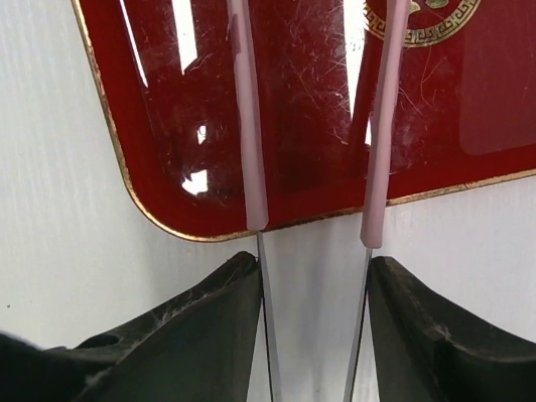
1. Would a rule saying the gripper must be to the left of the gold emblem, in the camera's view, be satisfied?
yes
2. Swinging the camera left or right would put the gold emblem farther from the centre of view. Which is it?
left
